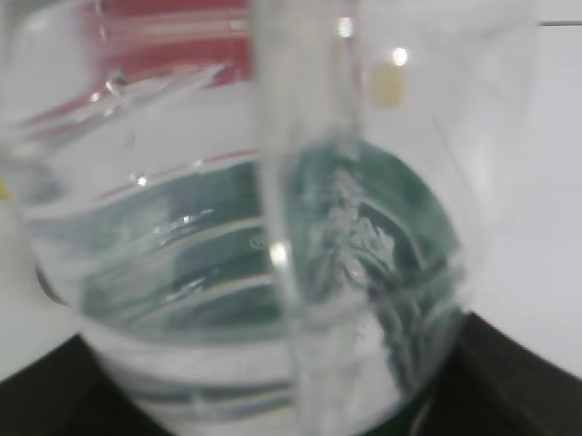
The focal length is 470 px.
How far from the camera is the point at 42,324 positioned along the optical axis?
0.353 meters

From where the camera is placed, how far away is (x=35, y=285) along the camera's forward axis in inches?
13.84

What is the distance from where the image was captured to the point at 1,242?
0.325 m

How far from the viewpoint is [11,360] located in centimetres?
33.0

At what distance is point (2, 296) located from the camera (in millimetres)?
326

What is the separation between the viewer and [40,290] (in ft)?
1.166

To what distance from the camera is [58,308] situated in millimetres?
368

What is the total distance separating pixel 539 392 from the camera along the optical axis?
0.069 metres
